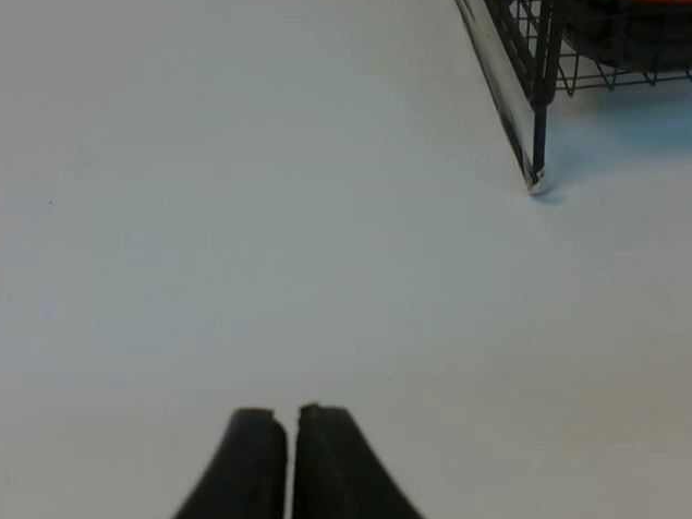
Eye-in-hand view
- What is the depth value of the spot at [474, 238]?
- 33.9 centimeters.
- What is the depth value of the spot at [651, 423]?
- 28.3 centimeters.
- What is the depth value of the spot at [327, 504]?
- 9.1 centimeters.
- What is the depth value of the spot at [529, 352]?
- 30.2 centimeters.
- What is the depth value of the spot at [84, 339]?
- 31.2 centimeters.
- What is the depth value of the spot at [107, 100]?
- 40.9 centimeters.
